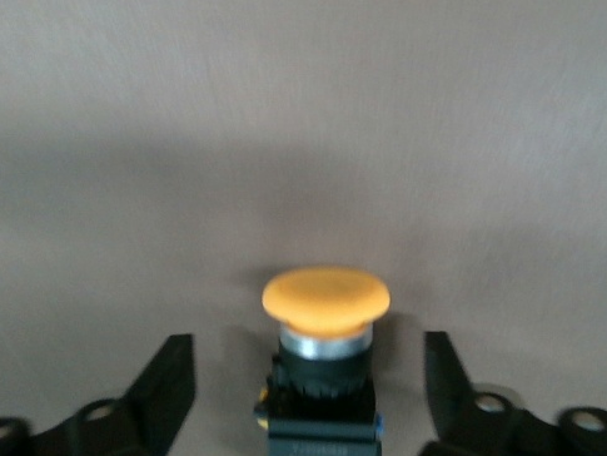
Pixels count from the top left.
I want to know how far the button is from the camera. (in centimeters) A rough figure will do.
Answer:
That's 14 centimeters.
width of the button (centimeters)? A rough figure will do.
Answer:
About 4 centimeters, judging by the image.
